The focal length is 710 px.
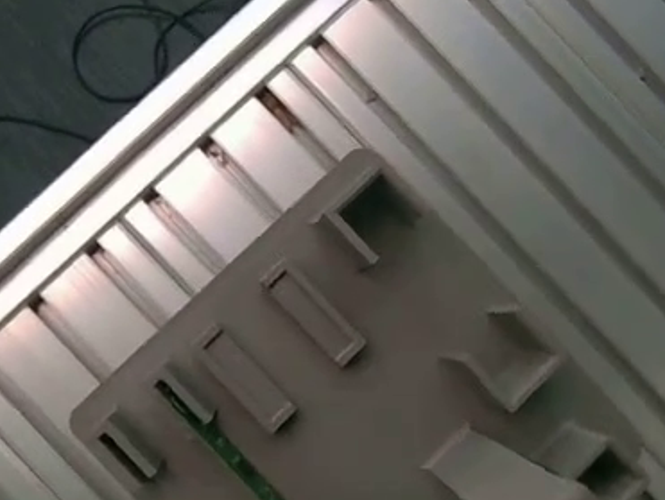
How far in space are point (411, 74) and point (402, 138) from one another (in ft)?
0.112

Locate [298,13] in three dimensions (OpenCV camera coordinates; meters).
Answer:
(-0.018, -0.125, 0.381)

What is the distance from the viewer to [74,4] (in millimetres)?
1197

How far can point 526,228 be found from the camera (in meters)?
0.380

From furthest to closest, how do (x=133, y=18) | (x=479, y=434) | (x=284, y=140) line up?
(x=133, y=18), (x=284, y=140), (x=479, y=434)

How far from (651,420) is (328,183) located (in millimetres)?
210

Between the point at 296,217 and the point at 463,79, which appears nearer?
the point at 296,217

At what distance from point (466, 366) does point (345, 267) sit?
78 millimetres

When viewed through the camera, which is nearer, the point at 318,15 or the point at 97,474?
the point at 97,474

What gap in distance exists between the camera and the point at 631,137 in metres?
0.390

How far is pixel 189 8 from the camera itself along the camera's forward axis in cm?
122.0

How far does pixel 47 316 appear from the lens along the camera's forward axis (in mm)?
355

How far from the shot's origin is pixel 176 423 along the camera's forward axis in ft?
1.136

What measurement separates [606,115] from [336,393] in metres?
0.206

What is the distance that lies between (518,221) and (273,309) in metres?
0.137

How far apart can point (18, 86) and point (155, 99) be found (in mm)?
944

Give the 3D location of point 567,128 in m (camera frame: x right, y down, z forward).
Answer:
(0.124, -0.064, 0.387)

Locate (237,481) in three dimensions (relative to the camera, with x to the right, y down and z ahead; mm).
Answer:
(-47, 115, 348)

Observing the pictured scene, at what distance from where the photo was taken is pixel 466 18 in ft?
1.267

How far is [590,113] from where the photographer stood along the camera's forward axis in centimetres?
38.9

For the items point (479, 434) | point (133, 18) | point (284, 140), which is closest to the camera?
point (479, 434)

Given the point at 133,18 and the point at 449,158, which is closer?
the point at 449,158

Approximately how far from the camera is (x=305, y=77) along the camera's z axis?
37.5cm
